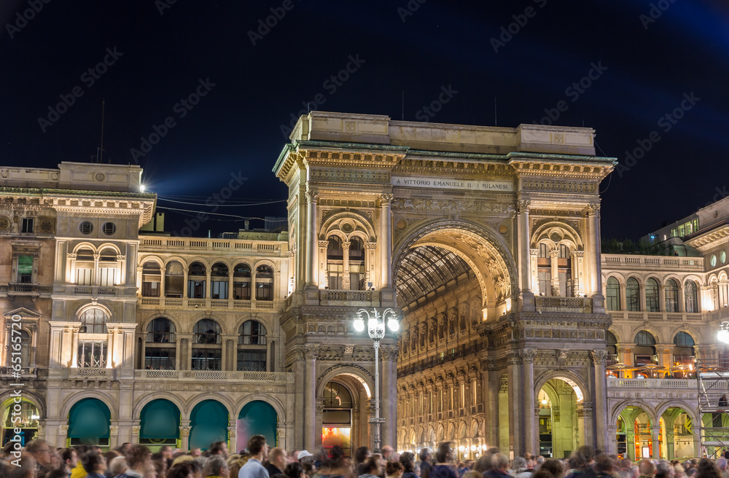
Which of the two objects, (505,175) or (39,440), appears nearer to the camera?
(39,440)

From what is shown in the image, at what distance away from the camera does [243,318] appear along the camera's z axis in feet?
233

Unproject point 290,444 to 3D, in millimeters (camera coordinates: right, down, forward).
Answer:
(-4897, 13628, 64750)

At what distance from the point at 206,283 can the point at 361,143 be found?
15942 mm

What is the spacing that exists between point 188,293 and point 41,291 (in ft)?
36.1

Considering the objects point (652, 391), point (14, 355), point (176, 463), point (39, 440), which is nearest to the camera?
point (176, 463)

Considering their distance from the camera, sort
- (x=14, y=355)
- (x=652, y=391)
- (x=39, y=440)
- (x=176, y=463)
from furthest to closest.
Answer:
(x=652, y=391), (x=14, y=355), (x=39, y=440), (x=176, y=463)

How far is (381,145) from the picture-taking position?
6538 cm

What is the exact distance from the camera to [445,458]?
808 inches

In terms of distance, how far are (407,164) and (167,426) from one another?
23.7 metres

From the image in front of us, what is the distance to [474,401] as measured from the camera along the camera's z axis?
74.2 meters

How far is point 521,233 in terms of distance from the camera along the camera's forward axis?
222 ft

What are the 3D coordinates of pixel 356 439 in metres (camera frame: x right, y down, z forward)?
(-0.54, 14.11, 68.75)

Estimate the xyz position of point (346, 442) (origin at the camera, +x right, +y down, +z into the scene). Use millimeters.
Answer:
(-1264, 14421, 69250)

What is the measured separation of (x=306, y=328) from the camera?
63344mm

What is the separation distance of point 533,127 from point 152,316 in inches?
1195

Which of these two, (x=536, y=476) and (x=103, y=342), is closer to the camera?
(x=536, y=476)

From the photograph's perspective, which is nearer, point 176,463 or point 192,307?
point 176,463

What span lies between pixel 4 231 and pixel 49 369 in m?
9.81

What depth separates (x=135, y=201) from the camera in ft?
215

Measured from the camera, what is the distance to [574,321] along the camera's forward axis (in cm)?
6675

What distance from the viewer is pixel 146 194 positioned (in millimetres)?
65938

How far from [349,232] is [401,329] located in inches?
368
